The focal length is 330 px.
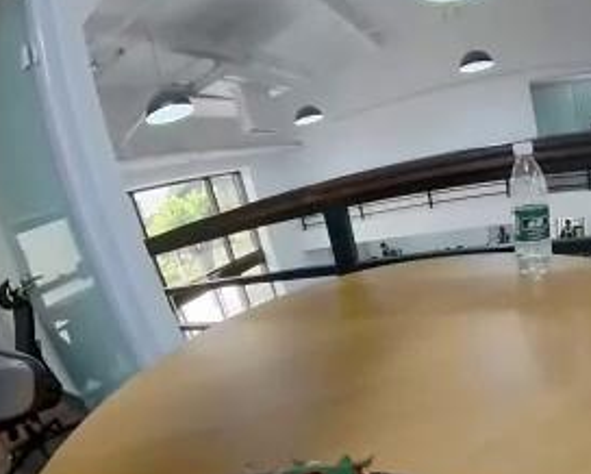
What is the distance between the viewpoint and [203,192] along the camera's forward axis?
6701mm

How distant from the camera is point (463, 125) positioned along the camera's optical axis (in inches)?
250.68

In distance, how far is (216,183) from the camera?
23.082 feet

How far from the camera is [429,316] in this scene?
18.53 inches

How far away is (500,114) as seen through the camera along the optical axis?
5.970 m

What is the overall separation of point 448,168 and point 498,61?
7.007 meters

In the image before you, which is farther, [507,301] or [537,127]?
[537,127]

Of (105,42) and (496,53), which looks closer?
(105,42)

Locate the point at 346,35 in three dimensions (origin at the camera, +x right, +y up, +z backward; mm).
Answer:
(911, 3927, -6028)

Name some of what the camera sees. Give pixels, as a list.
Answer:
- clear water bottle [526, 235]

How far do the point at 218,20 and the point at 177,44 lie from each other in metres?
0.700

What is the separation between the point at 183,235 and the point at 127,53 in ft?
14.778

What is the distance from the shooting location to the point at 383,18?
570.2 centimetres

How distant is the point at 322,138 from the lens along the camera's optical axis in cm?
762.7

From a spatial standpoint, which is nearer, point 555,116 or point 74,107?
point 74,107

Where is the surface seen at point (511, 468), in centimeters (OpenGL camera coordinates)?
(16.7, -17.1, -17.6)

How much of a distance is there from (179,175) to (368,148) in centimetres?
404.2

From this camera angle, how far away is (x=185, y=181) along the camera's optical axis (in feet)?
20.888
